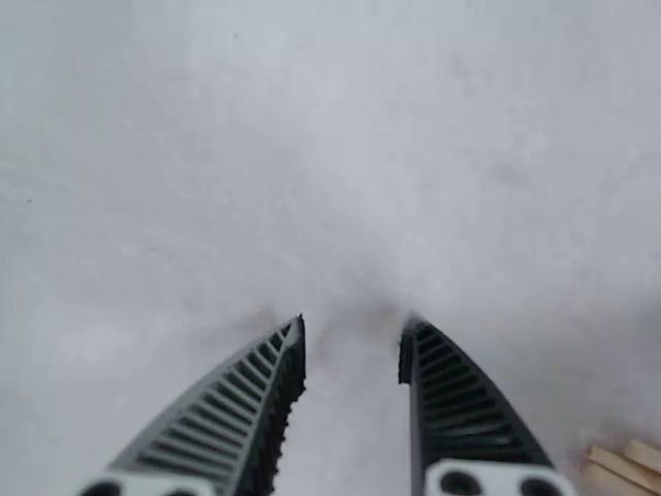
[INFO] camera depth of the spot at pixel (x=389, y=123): 10.2 cm
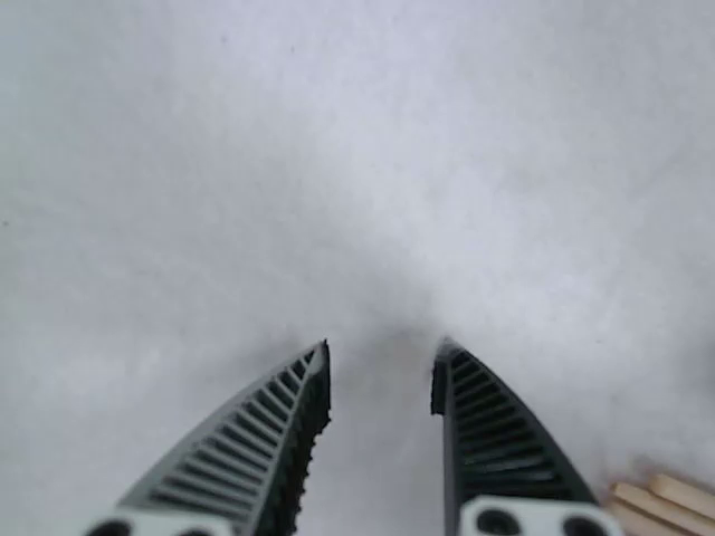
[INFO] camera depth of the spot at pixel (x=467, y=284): 12.1 cm
